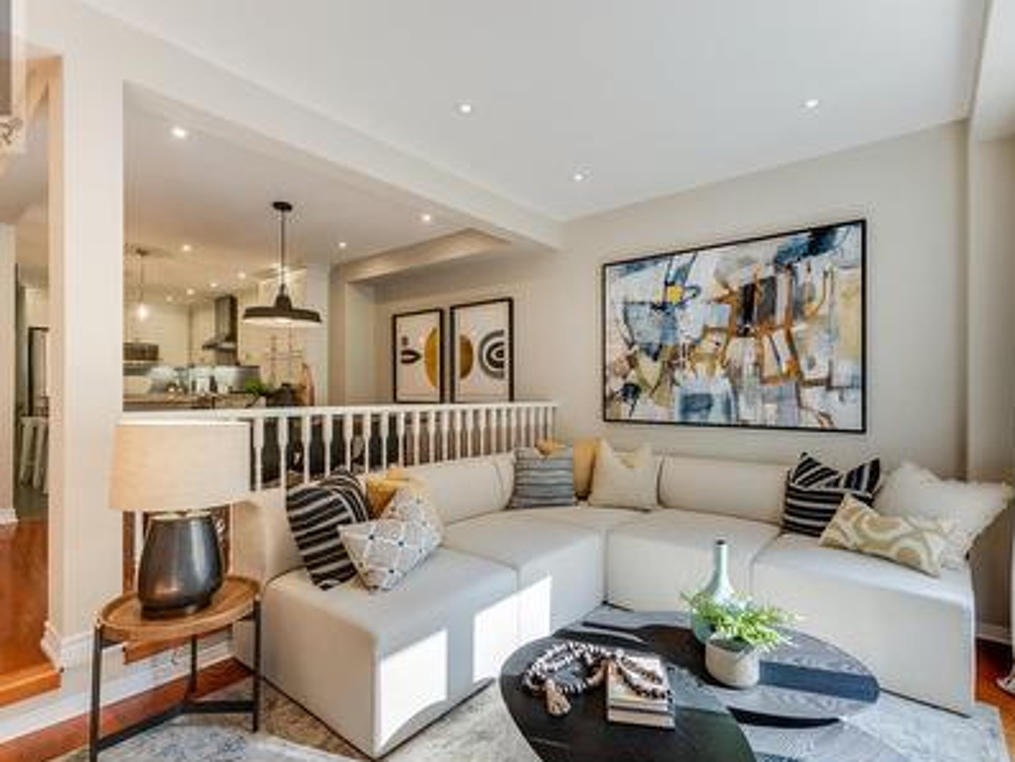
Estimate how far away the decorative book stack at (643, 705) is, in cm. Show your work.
Endpoints: (638, 653), (638, 725)
True size ~ 19.6 cm
Apparent size = 725 - 653 = 72 px
Focal length ~ 530 px
Distance from the camera = focal length * true size / apparent size = 530 * 19.6 / 72 = 144.3 cm
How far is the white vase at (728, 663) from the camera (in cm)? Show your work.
Endpoints: (704, 663), (760, 663)
True size ~ 17.1 cm
Apparent size = 760 - 704 = 56 px
Distance from the camera = focal length * true size / apparent size = 530 * 17.1 / 56 = 161.8 cm
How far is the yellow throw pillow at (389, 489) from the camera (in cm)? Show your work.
Endpoints: (368, 507), (407, 470)
True size ~ 26.3 cm
Apparent size = sqrt((407 - 368)**2 + (507 - 470)**2) = 54 px
Distance from the camera = focal length * true size / apparent size = 530 * 26.3 / 54 = 258.1 cm
